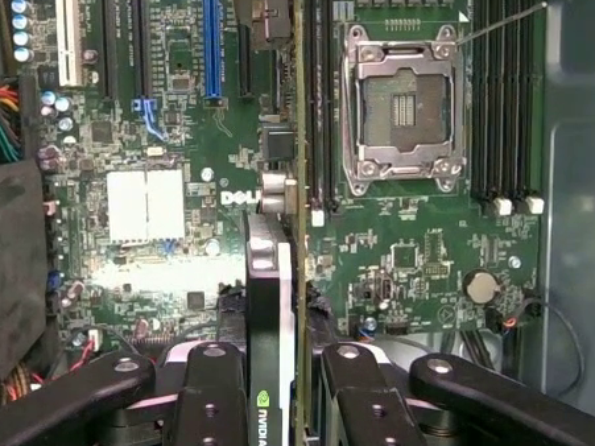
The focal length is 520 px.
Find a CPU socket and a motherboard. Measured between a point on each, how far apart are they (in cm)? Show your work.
CPU socket: pixel (401, 86), depth ≈ 31.5 cm
Motherboard: pixel (166, 112), depth ≈ 31.0 cm
Gap in the image plane ≈ 14.2 cm
Depth gap = 31.5 − 31.0 = 0.5 cm
Distance = √(gap in the image plane² + depth gap²) = √(14.2² + 0.5²) = 14.2 cm
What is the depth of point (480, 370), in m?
0.098
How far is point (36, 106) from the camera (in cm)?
29.7
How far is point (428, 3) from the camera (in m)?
0.310
